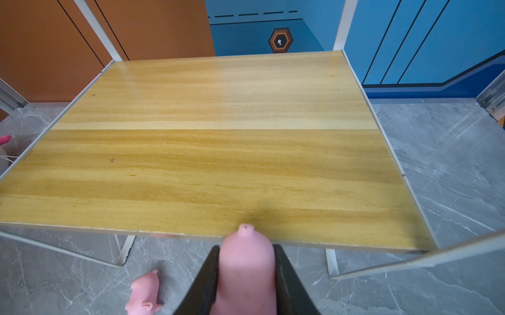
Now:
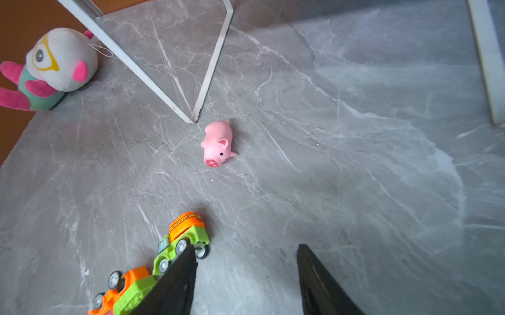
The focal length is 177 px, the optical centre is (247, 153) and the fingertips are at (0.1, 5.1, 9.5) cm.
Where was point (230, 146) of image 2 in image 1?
[154, 304]
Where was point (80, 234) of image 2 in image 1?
out of view
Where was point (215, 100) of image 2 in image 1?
[146, 238]
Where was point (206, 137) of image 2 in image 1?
[132, 296]
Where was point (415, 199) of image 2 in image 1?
out of view
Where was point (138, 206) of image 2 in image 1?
out of view
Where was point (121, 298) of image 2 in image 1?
out of view
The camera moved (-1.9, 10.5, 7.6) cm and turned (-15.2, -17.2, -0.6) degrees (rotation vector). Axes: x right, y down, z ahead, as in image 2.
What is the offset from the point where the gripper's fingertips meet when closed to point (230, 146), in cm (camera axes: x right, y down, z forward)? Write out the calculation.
Match in image 1: (154, 304)
Lens distortion: small, but non-square pixels can throw off triangulation
Depth ≈ 18.3 cm
Right of the camera = (x - centre x) × depth / focal length = (230 - 247) × 18.3 / 177 = -1.8 cm
Down from the camera = (y - centre y) × depth / focal length = (146 - 153) × 18.3 / 177 = -0.7 cm
From the fingertips = (right, down, depth) - fingertips = (-1.8, -0.7, 18.3) - (0.1, 5.1, 9.5) = (-1.9, -5.8, 8.8) cm
If I closed now, would that point be between the fingertips? no
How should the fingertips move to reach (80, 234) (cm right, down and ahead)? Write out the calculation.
Match in image 1: out of view, so can't triangulate
Depth ≈ 23.5 cm
Right of the camera ≈ -22.1 cm
Down from the camera ≈ 10.0 cm
From the fingertips = (right, down, depth) - fingertips = (-22.1, 10.0, 23.5) - (0.1, 5.1, 9.5) = (-22.2, 4.9, 14.0) cm
If I closed now, would that point be between the fingertips? no
